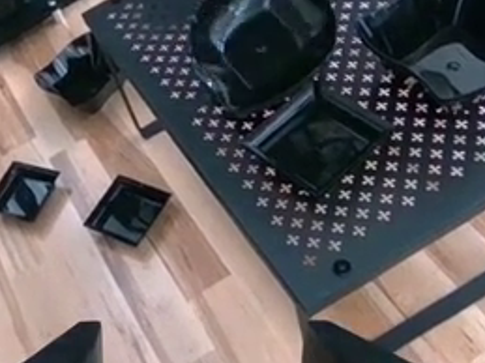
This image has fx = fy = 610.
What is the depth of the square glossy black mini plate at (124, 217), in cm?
58.0
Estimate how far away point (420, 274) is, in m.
0.466
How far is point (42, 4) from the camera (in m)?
0.751
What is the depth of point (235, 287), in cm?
50.4
